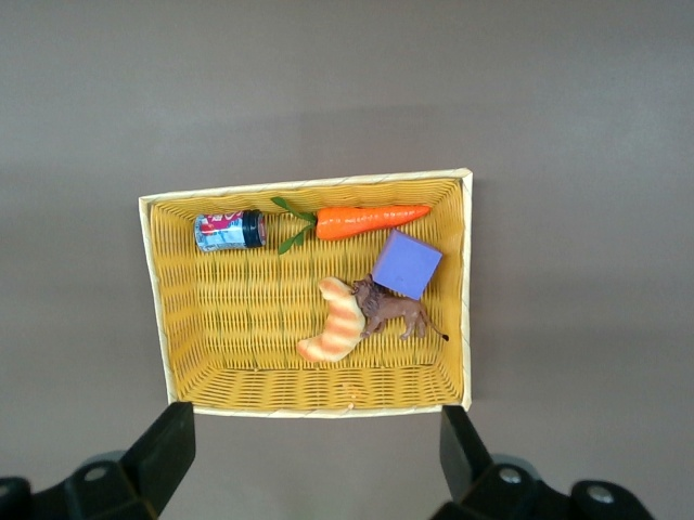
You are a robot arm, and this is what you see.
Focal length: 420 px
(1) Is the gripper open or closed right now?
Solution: The gripper is open, with its two black fingers spread wide apart.
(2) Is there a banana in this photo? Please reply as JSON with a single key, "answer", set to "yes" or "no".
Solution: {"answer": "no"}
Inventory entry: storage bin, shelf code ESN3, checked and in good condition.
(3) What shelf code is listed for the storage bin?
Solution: The shelf code listed for the storage bin is ESN3.
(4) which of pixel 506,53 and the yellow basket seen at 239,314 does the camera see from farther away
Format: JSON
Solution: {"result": "yellow basket seen at 239,314"}
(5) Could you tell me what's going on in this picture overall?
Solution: A yellow woven basket with a pale rim sits on a plain grey surface, seen from above. Inside it are a carrot with green leaves, a small labelled container with a dark lid, a purple block, a brown lion figure and a striped croissant. Two black gripper fingers reach in from the bottom of the view.
